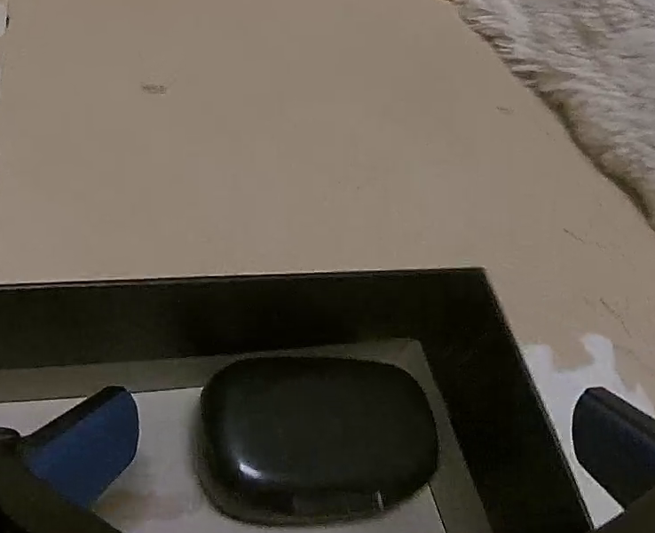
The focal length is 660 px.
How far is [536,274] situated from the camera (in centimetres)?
32.5

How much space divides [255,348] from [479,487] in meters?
0.09

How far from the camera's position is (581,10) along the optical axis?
14.91 inches

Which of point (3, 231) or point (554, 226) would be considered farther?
point (554, 226)

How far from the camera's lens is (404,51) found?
39.2cm

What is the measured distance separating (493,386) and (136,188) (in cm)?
15.8

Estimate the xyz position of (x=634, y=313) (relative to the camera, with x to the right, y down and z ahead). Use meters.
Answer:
(0.170, 0.027, 0.341)

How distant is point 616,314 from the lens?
33.3cm

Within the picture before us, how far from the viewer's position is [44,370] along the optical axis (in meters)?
0.18

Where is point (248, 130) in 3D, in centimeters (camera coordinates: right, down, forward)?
(-3.7, -6.3, 30.2)

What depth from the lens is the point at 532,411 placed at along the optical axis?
0.19m

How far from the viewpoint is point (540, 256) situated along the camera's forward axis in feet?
1.10

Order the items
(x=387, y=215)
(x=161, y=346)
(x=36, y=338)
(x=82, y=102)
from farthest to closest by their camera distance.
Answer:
(x=387, y=215)
(x=82, y=102)
(x=161, y=346)
(x=36, y=338)

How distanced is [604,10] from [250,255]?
27.4 centimetres

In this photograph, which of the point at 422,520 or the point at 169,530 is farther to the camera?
the point at 422,520

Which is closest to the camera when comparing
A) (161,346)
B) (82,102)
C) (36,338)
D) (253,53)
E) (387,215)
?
(36,338)

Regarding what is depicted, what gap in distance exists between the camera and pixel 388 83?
1.202ft

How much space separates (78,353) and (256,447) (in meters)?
0.06

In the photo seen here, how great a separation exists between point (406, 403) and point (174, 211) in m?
0.12

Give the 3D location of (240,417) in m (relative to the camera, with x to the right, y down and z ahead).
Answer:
(-0.026, 0.044, 0.189)

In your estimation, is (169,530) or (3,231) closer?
(169,530)

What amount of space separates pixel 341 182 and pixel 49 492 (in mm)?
240

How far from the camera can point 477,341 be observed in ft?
0.69
